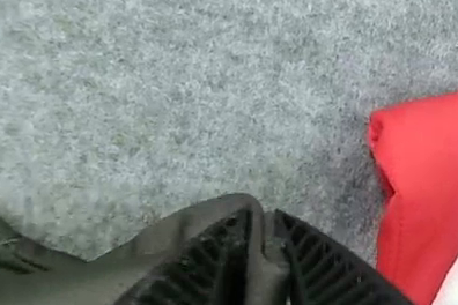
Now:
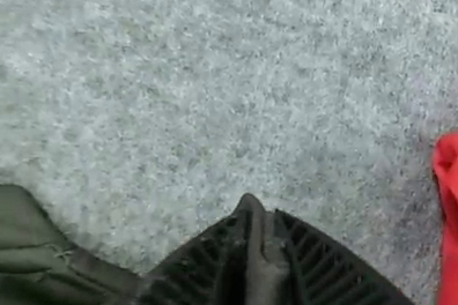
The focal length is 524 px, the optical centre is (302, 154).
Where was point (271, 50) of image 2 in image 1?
[204, 39]
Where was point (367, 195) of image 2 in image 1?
[306, 174]
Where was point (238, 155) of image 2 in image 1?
[178, 141]
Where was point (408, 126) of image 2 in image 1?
[343, 106]
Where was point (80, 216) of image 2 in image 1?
[24, 208]
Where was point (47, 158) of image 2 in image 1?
out of view
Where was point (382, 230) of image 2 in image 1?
[323, 207]
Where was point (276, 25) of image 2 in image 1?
[208, 16]
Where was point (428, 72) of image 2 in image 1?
[358, 53]
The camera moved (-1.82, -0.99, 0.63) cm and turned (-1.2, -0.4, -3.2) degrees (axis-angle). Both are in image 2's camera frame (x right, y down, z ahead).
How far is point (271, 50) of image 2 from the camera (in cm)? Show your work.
Match in image 1: (204, 39)
Lens distortion: small
With the camera's turn undone = (204, 39) rotated by (1.2, 0.4, 3.2) degrees = (214, 22)
Disparity in x = 214 − 271 = -57 px
Pixels from centre = 214 − 302 = -88 px
Depth = (focal length × move right − pixels from centre × move ahead) ÷ disparity = (524 × (-1.82) − (-88) × 0.63) ÷ (-57) = (-953.68 − (-55.44)) ÷ (-57) = -898.24 ÷ (-57) = 15.8 cm
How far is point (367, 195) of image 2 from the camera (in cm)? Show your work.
Match in image 1: (306, 174)
Lens distortion: small
With the camera's turn undone = (306, 174) rotated by (1.2, 0.4, 3.2) degrees = (309, 163)
Disparity in x = 309 − 367 = -58 px
Pixels from centre = 309 − 302 = 7 px
Depth = (focal length × move right − pixels from centre × move ahead) ÷ disparity = (524 × (-1.82) − 7 × 0.63) ÷ (-58) = (-953.68 − 4.41) ÷ (-58) = -958.09 ÷ (-58) = 16.5 cm
